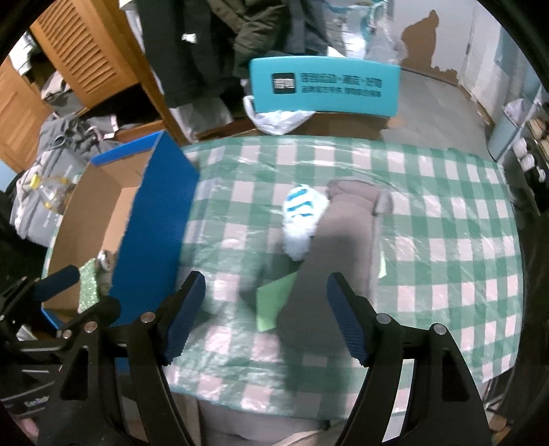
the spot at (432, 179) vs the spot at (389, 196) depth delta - 4.8 centimeters
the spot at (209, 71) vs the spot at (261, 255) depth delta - 16.7 centimeters
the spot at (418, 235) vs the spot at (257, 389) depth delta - 5.7 centimeters
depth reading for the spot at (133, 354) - 5.1 centimeters
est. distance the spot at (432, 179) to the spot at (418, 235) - 10.5 centimeters
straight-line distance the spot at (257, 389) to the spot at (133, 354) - 21.1 centimeters
